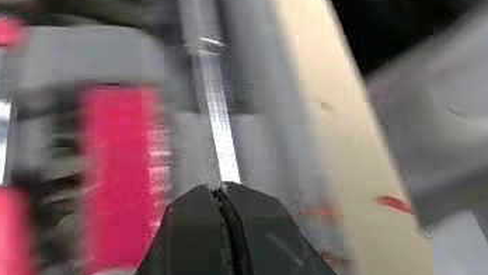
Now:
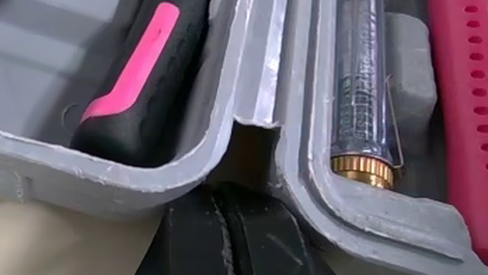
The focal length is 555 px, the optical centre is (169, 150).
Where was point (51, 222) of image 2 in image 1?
out of view
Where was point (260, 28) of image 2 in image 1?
out of view
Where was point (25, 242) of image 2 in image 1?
out of view
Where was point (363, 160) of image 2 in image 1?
out of view
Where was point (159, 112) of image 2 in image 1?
out of view
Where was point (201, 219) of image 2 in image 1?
on the gripper
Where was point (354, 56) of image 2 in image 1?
out of view
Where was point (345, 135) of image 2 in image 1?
out of view
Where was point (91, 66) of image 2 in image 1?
out of view
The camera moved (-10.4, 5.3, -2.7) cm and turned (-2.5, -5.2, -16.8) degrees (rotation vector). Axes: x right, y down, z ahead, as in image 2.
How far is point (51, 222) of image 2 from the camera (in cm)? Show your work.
Match in image 1: out of view, so can't triangulate
Depth ≈ 9.6 cm
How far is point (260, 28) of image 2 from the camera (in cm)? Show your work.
Match in image 1: out of view, so can't triangulate
Depth ≈ 9.6 cm
